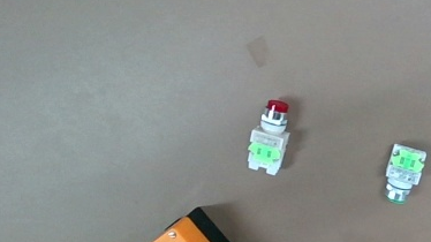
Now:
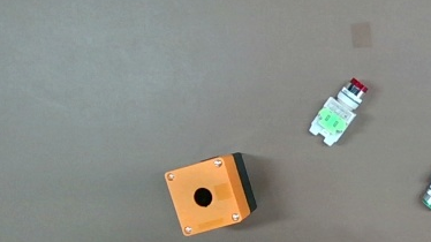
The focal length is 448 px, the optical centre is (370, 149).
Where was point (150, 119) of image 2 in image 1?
[106, 204]
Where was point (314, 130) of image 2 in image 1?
[253, 166]
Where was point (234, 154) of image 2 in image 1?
[191, 214]
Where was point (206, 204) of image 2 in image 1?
out of view
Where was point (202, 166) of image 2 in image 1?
[161, 241]
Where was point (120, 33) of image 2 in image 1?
[41, 136]
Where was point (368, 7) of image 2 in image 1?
[255, 20]
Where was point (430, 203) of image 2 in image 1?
[392, 197]
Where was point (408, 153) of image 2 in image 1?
[356, 153]
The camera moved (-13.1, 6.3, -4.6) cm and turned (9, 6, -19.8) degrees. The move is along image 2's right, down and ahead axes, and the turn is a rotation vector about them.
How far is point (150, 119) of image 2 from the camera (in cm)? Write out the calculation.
In image 1: (106, 204)
Lens distortion: small
Corrected for the turn = (106, 204) rotated by (-9, -6, 19.8) degrees = (18, 171)
Disparity in x = 18 - 150 = -132 px
Pixels from centre = 18 - 370 = -352 px
Depth = (focal length * move right - pixels from centre * move ahead) / disparity = (448 * (-13.1) - (-352) * (-4.6)) / (-132) = (-5868.8 - 1619.2) / (-132) = -7488 / (-132) = 56.7 cm
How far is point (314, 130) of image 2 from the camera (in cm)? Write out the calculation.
In image 1: (253, 166)
Lens distortion: small
Corrected for the turn = (253, 166) rotated by (-9, -6, 19.8) degrees = (189, 187)
Disparity in x = 189 - 314 = -125 px
Pixels from centre = 189 - 370 = -181 px
Depth = (focal length * move right - pixels from centre * move ahead) / disparity = (448 * (-13.1) - (-181) * (-4.6)) / (-125) = (-5868.8 - 832.6) / (-125) = -6701.4 / (-125) = 53.6 cm
